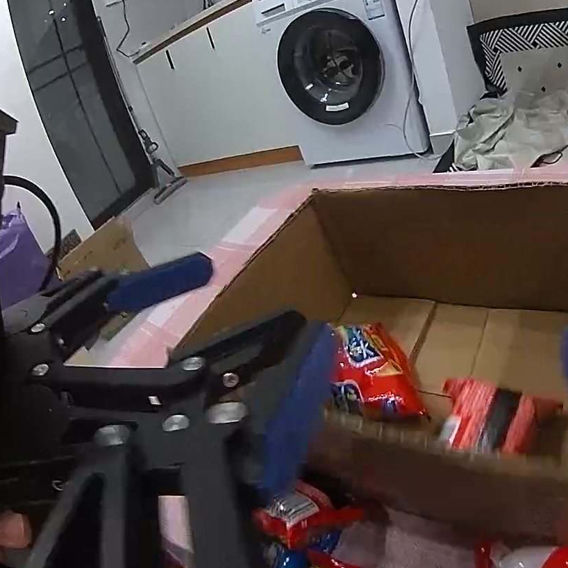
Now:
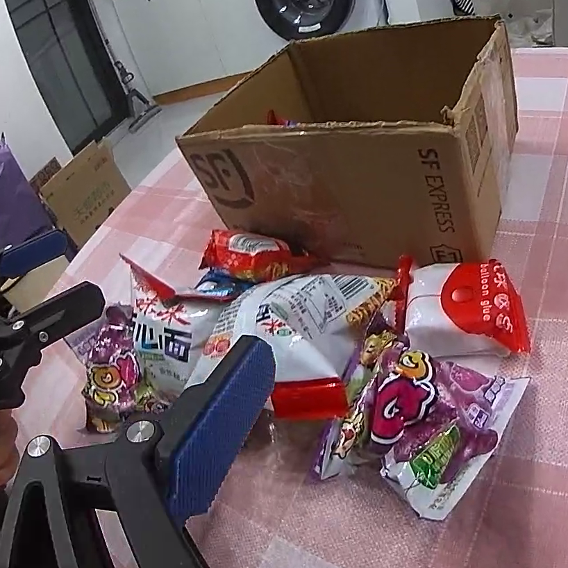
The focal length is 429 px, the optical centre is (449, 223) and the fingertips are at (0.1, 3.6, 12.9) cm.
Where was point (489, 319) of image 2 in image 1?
out of view
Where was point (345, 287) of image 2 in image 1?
out of view
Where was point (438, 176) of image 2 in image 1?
[549, 502]
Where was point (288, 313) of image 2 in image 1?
out of view
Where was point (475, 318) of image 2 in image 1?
out of view
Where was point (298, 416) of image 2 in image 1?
out of view
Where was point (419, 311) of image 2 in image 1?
out of view
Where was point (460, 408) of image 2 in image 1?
out of view
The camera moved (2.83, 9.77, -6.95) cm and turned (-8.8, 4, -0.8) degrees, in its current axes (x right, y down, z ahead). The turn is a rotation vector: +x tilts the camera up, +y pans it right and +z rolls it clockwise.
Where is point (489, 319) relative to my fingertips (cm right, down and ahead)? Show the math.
Match in image 1: out of view, so can't triangulate
Depth ≈ 20.4 cm
Right of the camera = (x − centre x) × depth / focal length = (489 − 449) × 20.4 / 429 = 1.9 cm
Down from the camera = (y − centre y) × depth / focal length = (319 − 223) × 20.4 / 429 = 4.6 cm
From the fingertips = (right, down, depth) − fingertips = (1.9, 4.6, 20.4) − (0.1, 3.6, 12.9) = (1.8, 1.0, 7.5) cm
Between the fingers? no
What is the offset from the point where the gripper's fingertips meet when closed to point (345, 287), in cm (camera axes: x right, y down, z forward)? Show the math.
Match in image 1: out of view, so can't triangulate
Depth ≈ 19.7 cm
Right of the camera = (x − centre x) × depth / focal length = (345 − 449) × 19.7 / 429 = -4.8 cm
Down from the camera = (y − centre y) × depth / focal length = (287 − 223) × 19.7 / 429 = 2.9 cm
From the fingertips = (right, down, depth) − fingertips = (-4.8, 2.9, 19.7) − (0.1, 3.6, 12.9) = (-4.9, -0.7, 6.8) cm
Between the fingers? no
